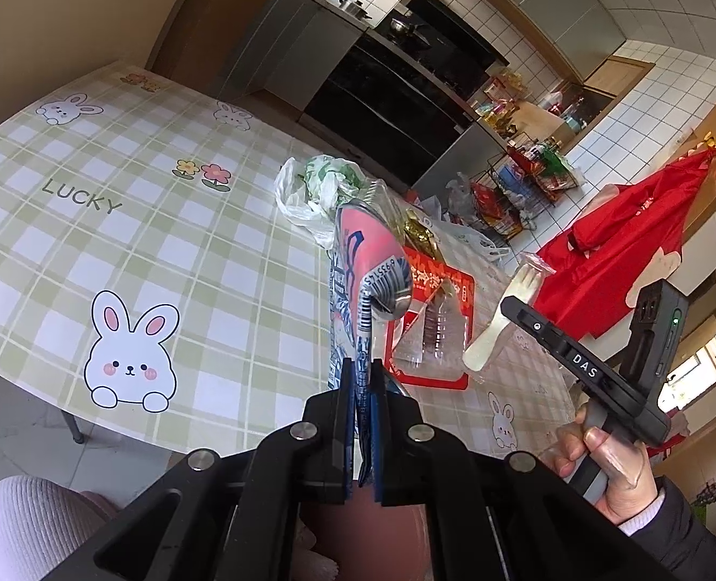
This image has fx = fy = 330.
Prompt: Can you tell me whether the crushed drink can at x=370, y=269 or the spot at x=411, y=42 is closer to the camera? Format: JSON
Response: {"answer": "crushed drink can at x=370, y=269"}

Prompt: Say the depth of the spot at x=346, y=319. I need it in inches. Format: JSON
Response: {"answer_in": 5.3}

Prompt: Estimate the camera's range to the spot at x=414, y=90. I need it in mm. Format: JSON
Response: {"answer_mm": 1807}

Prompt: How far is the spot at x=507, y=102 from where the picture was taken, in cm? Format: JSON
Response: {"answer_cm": 204.7}

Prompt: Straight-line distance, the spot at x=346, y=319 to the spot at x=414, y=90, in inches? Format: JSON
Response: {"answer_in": 84.2}

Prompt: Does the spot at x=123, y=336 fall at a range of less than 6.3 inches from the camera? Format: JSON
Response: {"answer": false}

